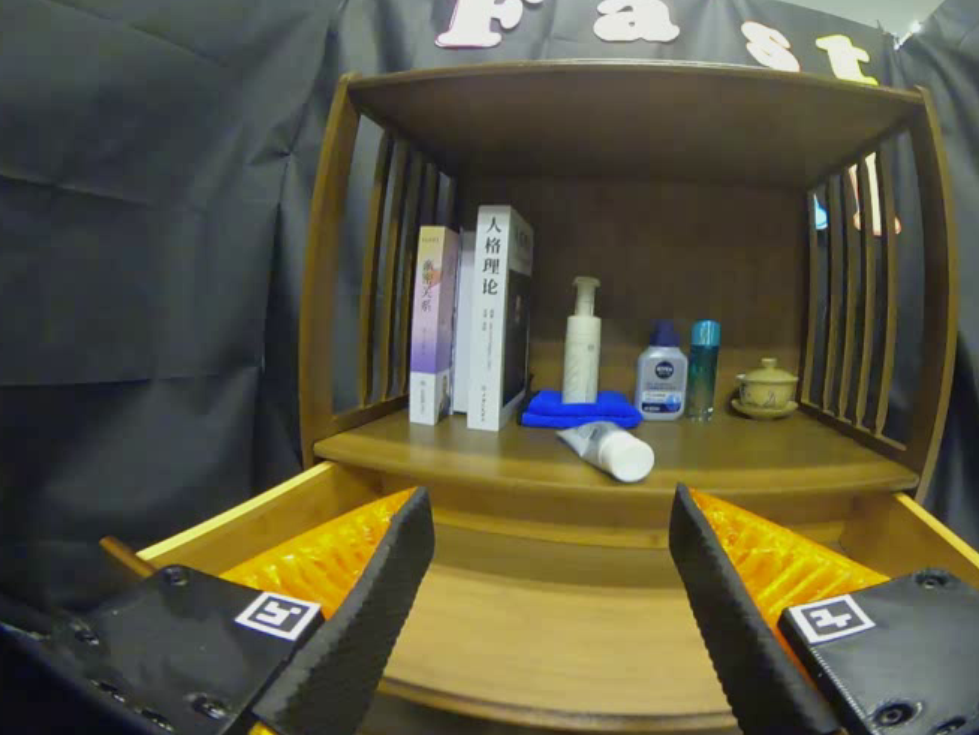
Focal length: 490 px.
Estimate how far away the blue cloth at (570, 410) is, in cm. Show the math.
Real size ~ 12.6 cm
Opposite edges: (526, 410), (636, 410)
Size in pixels = 636 - 526 = 110 px
Depth = focal length * real size / size in pixels = 490 * 12.6 / 110 = 56.1 cm
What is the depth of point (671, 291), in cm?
69.6
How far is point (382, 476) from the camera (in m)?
0.453
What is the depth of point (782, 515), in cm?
40.3
